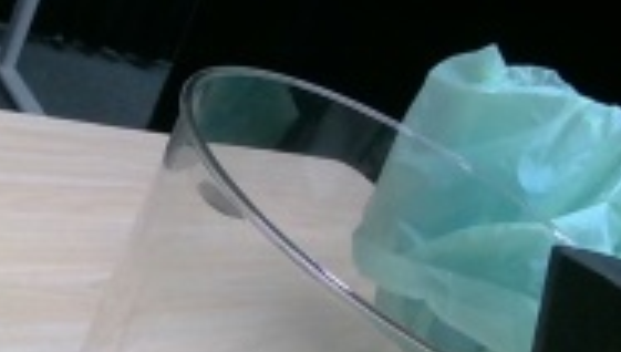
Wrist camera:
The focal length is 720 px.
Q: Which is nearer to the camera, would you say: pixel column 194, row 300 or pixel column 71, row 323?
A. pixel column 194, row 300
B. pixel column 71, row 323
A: A.
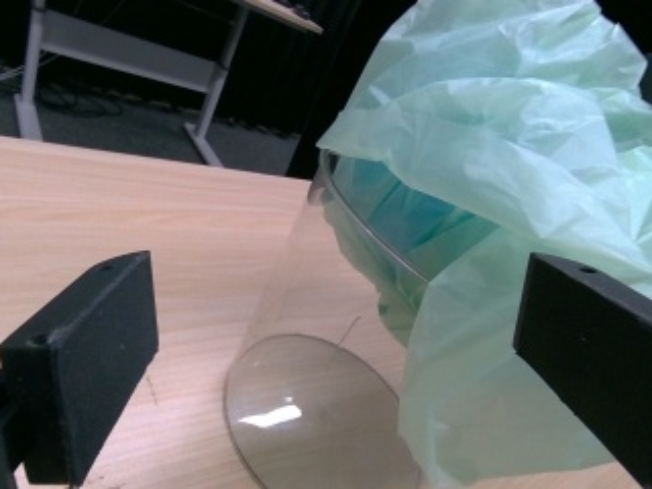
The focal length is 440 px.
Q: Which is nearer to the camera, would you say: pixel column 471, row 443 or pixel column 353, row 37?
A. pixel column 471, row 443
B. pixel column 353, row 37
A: A.
